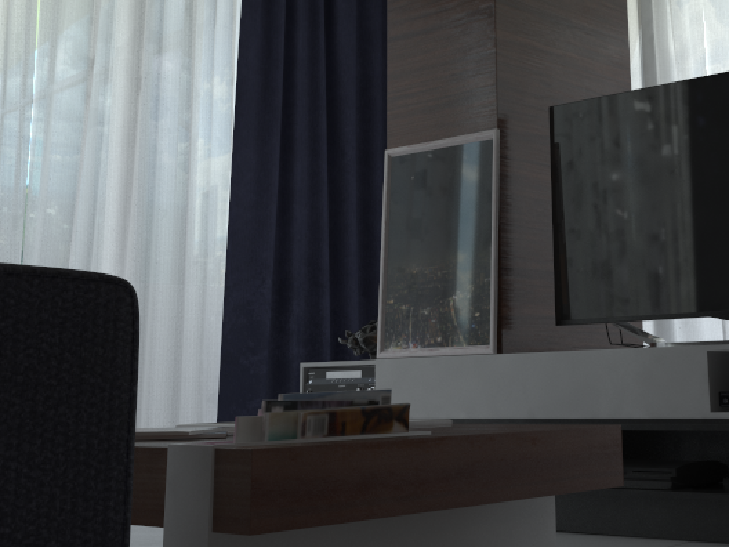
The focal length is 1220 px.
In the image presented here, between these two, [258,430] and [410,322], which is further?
[410,322]

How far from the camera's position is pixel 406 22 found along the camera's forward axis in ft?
13.7

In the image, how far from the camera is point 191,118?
16.6ft

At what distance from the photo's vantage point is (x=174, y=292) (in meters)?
5.00

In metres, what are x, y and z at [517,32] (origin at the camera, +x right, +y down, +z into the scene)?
(0.50, -0.79, 3.97)

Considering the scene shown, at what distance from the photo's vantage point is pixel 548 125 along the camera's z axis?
4.06 metres

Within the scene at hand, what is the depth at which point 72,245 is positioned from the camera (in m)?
4.66

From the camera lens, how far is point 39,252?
467 centimetres

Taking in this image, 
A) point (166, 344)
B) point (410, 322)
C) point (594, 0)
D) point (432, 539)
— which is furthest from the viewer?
point (166, 344)

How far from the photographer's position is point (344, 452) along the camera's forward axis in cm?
167

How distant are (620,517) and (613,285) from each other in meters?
0.67

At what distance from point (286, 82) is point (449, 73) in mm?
1623

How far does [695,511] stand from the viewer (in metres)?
3.29

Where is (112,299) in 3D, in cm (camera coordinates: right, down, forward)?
(-19, 2, 96)

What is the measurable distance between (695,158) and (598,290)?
515 mm

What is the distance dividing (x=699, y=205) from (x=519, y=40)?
88 cm

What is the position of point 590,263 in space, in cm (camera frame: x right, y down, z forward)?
(69, -3, 376)

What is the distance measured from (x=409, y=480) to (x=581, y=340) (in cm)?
243

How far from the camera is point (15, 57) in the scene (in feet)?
15.1

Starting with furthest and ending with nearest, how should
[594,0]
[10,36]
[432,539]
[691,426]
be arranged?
[10,36]
[594,0]
[691,426]
[432,539]

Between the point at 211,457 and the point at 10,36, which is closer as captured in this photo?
the point at 211,457

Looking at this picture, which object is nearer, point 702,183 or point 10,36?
point 702,183

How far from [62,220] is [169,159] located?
563 millimetres
